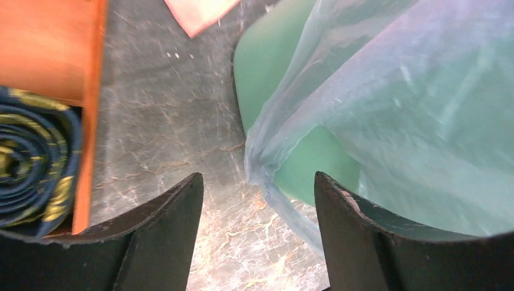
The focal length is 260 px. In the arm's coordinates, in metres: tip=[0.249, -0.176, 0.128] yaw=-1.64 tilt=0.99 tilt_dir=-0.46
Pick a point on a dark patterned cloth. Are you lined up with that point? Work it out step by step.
Dark patterned cloth: at (40, 122)
Spot straight below the gripper: (196, 165)
Offset right in the image ≈ -0.109 m
Offset up in the image ≈ 0.033 m
Image right, in the arm's axes = (cos(yaw), sin(yaw)) = (cos(-1.64), sin(-1.64)) = (-0.069, -0.998)
Image up, in the arm's axes = (-sin(yaw), cos(yaw)) = (0.998, -0.069)
Move = offset right × image right + offset up × image up = -0.109 × (-0.069, -0.998) + 0.033 × (0.998, -0.069) = (0.040, 0.107) m
Goal = tip + move = (0.249, -0.176) + (0.040, 0.107) = (0.289, -0.069) m
Length of the move = √(0.040² + 0.107²) = 0.114 m
Lined up (within 0.02 m)? 0.114 ≥ 0.02, so no
